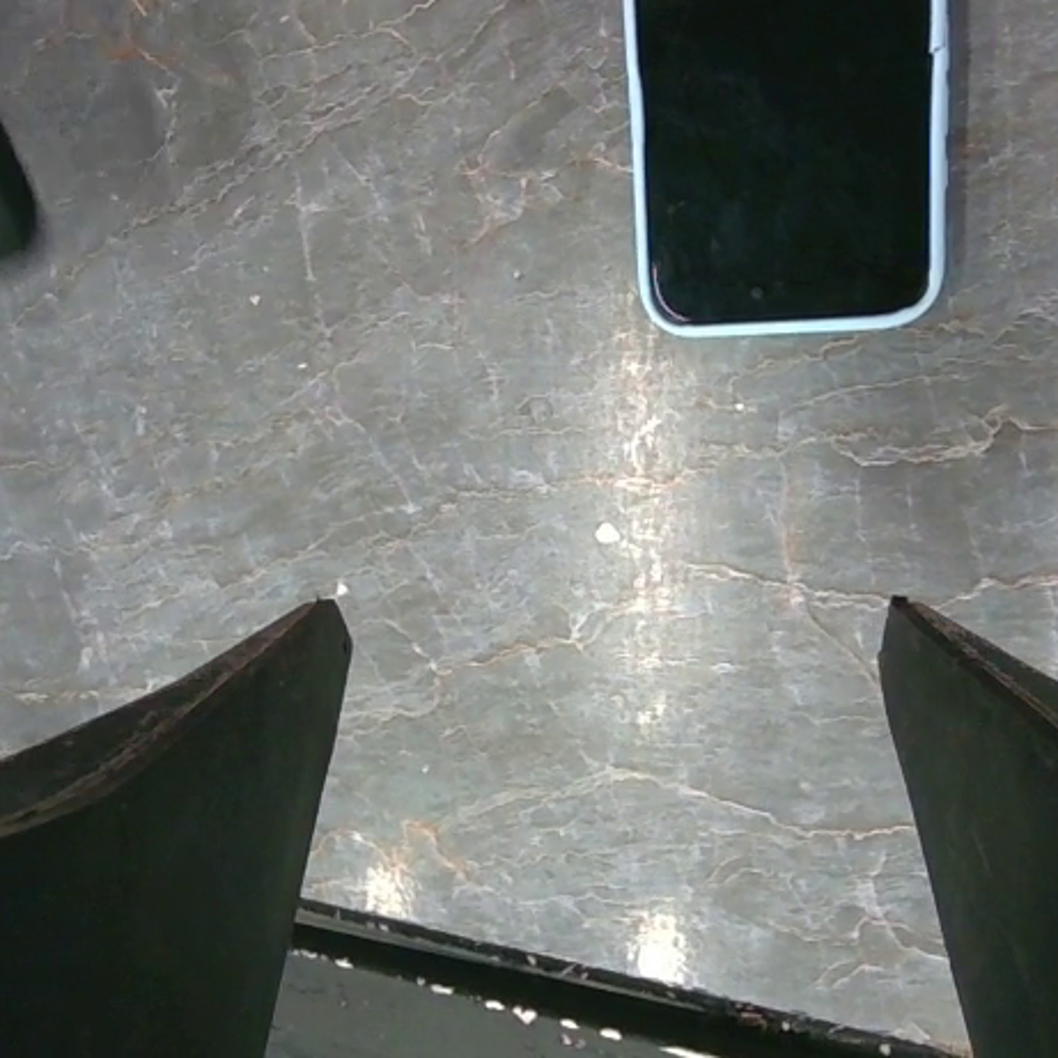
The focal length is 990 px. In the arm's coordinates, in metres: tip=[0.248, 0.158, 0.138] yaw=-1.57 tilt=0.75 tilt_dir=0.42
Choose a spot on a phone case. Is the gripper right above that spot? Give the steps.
Phone case: at (909, 313)
Going straight down, the gripper lands at: (786, 479)
Error right in the picture ~ 0.032 m
Error up in the picture ~ 0.045 m
Picture right, in the arm's axes = (cos(yaw), sin(yaw)) = (cos(-1.57), sin(-1.57)) = (0.001, -1.000)
Picture up, in the arm's axes = (-sin(yaw), cos(yaw)) = (1.000, 0.001)
Move = error right * picture right + error up * picture up = 0.032 * (0.001, -1.000) + 0.045 * (1.000, 0.001) = (0.045, -0.032) m
Target = tip + move = (0.248, 0.158) + (0.045, -0.032) = (0.293, 0.126) m
Distance to move = sqrt(0.045**2 + (-0.032)**2) = 0.055 m
Lined up (within 0.02 m)? 0.055 >= 0.02, so no
